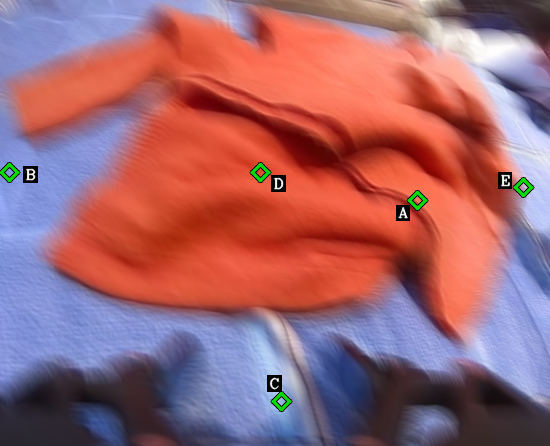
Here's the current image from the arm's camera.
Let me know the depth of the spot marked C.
It's 16.7 cm away.
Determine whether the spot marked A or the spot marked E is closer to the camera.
The spot marked A is nearer.
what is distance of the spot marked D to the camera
Roughly 22.1 cm from the viewpoint.
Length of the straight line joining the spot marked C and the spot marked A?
roughly 15.1 cm
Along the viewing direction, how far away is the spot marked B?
Depth: 22.1 cm.
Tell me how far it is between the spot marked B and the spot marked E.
Close to 53.5 cm.
